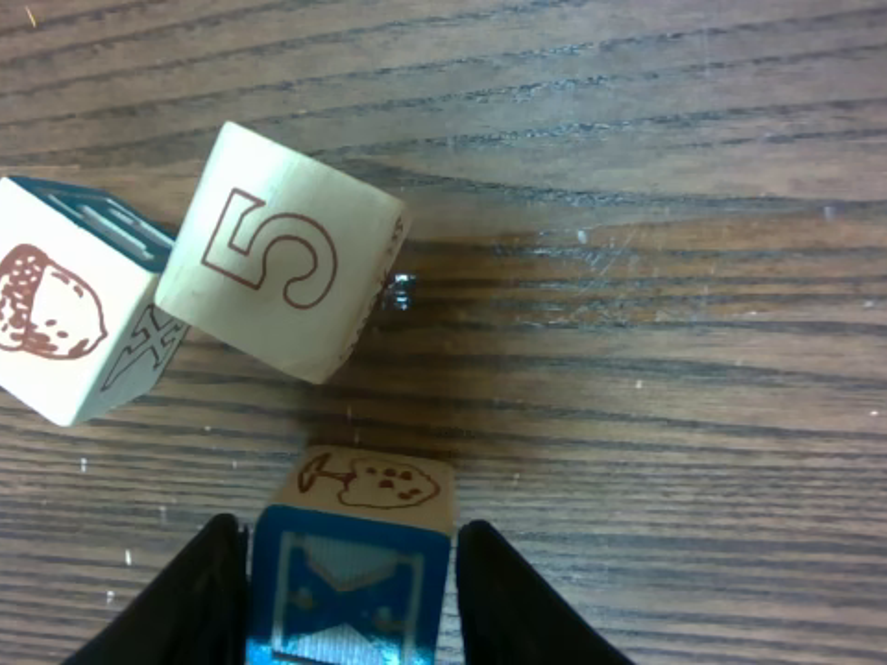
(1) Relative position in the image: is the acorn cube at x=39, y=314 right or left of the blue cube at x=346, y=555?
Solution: left
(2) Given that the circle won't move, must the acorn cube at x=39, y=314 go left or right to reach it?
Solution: right
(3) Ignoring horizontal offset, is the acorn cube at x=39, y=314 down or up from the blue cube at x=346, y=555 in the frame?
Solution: up
